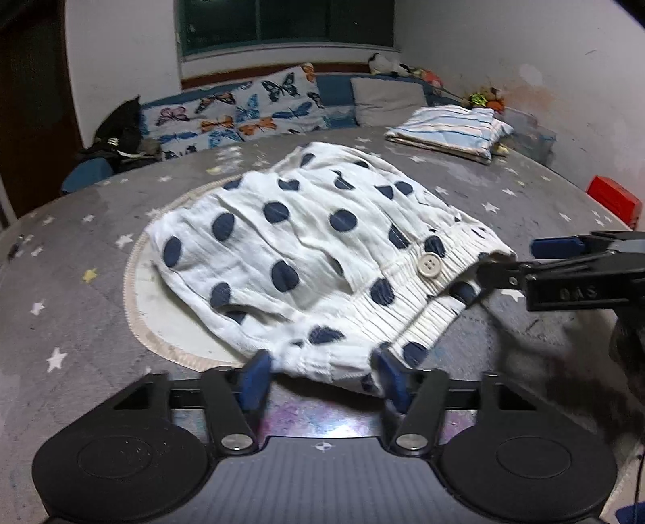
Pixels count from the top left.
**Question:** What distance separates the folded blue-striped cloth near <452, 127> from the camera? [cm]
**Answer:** about 47.2 cm

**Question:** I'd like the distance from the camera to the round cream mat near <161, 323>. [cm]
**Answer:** about 19.6 cm

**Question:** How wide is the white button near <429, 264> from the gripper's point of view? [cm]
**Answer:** about 1.8 cm

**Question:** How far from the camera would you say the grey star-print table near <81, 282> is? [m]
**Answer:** about 0.229 m

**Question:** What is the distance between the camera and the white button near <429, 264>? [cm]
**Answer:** about 19.7 cm

